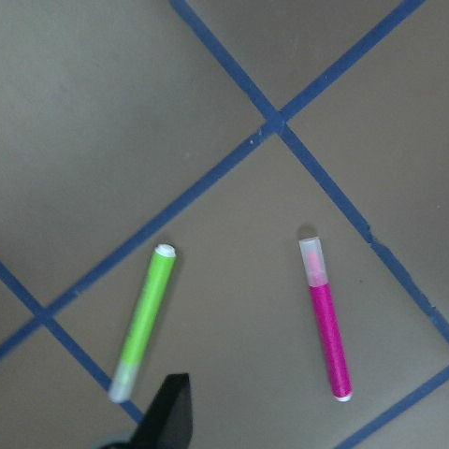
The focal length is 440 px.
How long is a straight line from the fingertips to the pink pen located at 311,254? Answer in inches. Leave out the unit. 6.5
